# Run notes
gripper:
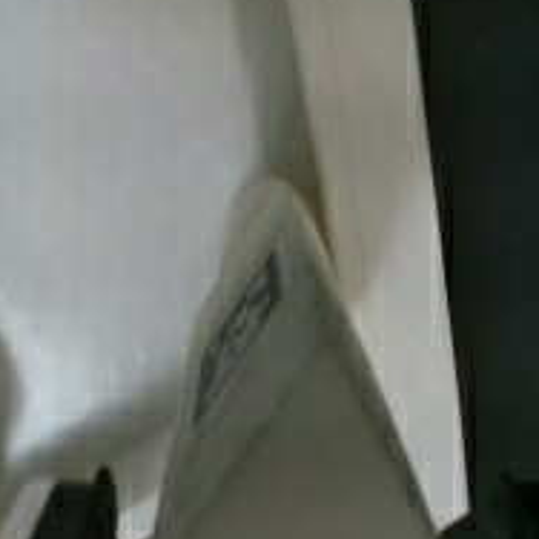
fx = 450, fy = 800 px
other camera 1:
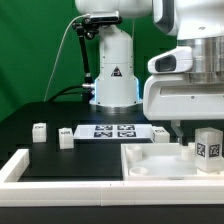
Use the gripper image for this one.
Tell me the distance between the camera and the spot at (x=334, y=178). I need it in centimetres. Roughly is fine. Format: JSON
{"answer_cm": 12}
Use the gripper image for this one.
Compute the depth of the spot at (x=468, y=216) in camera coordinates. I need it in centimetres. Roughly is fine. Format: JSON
{"answer_cm": 15}
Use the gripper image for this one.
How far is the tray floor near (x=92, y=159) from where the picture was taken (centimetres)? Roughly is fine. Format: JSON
{"answer_cm": 14}
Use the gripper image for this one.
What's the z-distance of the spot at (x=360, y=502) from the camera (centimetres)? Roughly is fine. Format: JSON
{"answer_cm": 6}
